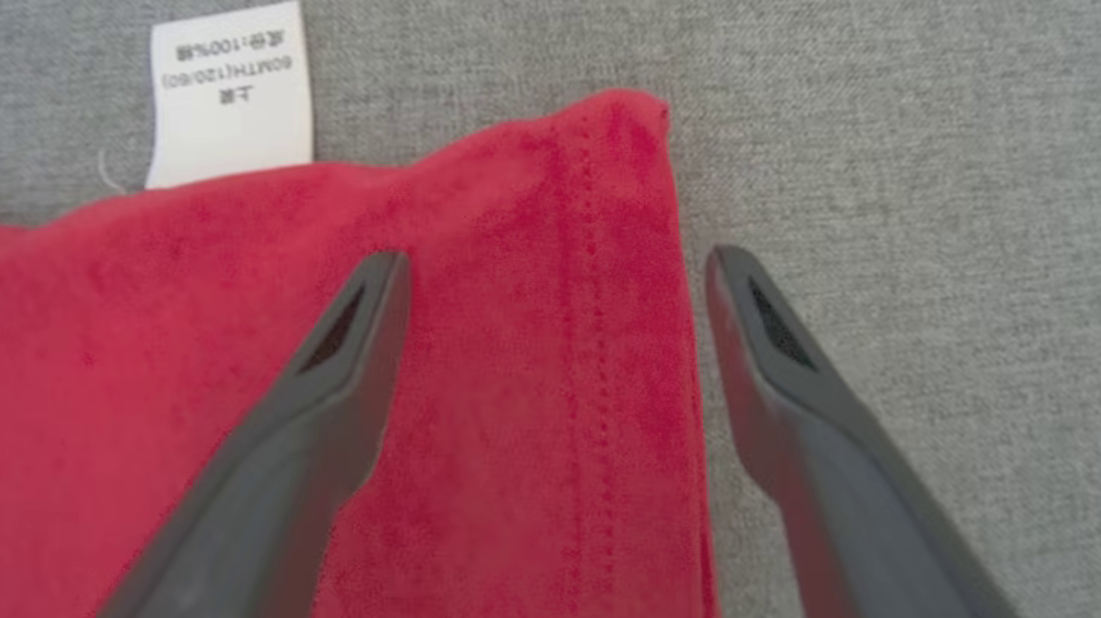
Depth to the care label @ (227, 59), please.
approx. 0.125 m
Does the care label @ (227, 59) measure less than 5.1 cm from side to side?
yes
